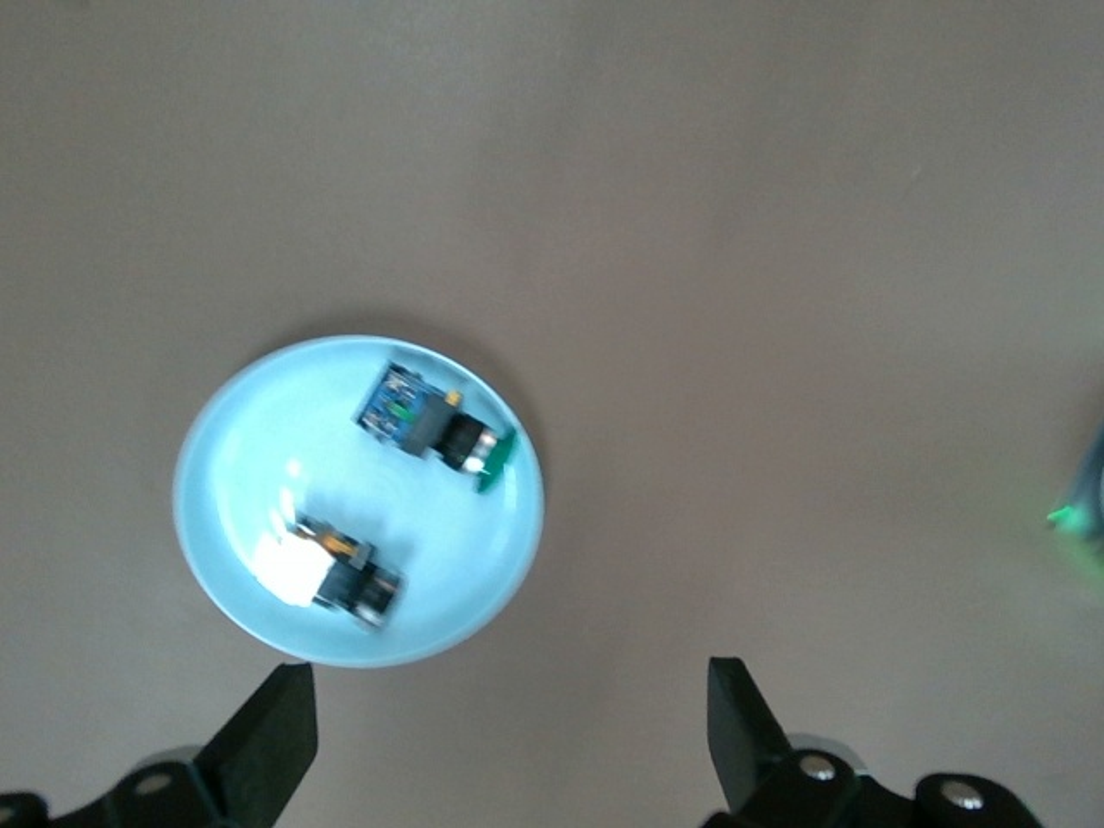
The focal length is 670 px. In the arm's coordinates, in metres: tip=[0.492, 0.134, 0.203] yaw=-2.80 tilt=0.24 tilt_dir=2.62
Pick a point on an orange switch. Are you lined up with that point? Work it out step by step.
Orange switch: pixel (347, 578)
Where the gripper would land: (477, 446)
Error right in the image ≈ -0.072 m
Error up in the image ≈ -0.067 m
Image right, in the arm's axes = (cos(yaw), sin(yaw)) = (cos(-2.80), sin(-2.80)) = (-0.942, -0.335)
Image up, in the arm's axes = (-sin(yaw), cos(yaw)) = (0.335, -0.942)
Move = error right × image right + error up × image up = -0.072 × (-0.942, -0.335) + (-0.067) × (0.335, -0.942) = (0.045, 0.087) m
Goal = tip + move = (0.492, 0.134) + (0.045, 0.087) = (0.537, 0.221) m
Length of the move = √(0.045² + 0.087²) = 0.098 m
Lined up (within 0.02 m)? 0.098 ≥ 0.02, so no
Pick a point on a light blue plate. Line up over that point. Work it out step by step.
Light blue plate: pixel (226, 449)
Where the gripper would land: (477, 446)
Error right in the image ≈ -0.129 m
Error up in the image ≈ 0.001 m
Image right, in the arm's axes = (cos(yaw), sin(yaw)) = (cos(-2.80), sin(-2.80)) = (-0.942, -0.335)
Image up, in the arm's axes = (-sin(yaw), cos(yaw)) = (0.335, -0.942)
Move = error right × image right + error up × image up = -0.129 × (-0.942, -0.335) + 0.001 × (0.335, -0.942) = (0.122, 0.042) m
Goal = tip + move = (0.492, 0.134) + (0.122, 0.042) = (0.614, 0.176) m
Length of the move = √(0.122² + 0.042²) = 0.129 m
Lined up to begin with (within 0.02 m)? 0.129 ≥ 0.02, so no
